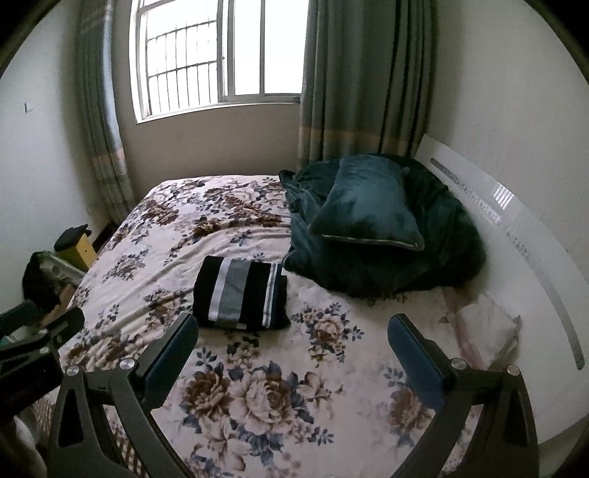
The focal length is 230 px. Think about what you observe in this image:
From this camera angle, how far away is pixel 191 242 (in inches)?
38.75

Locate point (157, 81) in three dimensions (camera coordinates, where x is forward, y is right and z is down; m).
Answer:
(1.314, -1.238, -1.533)

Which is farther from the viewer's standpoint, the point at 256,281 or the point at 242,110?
the point at 242,110

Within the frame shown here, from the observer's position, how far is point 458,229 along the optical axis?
0.752 meters

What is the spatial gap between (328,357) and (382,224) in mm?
462

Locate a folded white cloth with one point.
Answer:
(486, 324)

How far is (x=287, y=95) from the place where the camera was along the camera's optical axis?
1.408m

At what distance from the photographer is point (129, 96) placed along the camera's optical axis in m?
1.185

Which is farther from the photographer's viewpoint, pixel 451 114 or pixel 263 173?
pixel 263 173

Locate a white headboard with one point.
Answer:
[515, 228]

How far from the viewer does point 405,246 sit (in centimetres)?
68.8

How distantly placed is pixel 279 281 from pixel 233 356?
321 millimetres

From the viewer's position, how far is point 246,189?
1.363m

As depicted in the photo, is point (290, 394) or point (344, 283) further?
point (344, 283)

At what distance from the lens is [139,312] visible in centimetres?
67.4

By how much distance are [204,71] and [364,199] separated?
1748 mm

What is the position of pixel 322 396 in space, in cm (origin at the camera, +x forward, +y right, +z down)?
(53.7, 7.8, 40.4)

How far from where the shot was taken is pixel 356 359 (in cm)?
62.2

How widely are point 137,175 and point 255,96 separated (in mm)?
1274
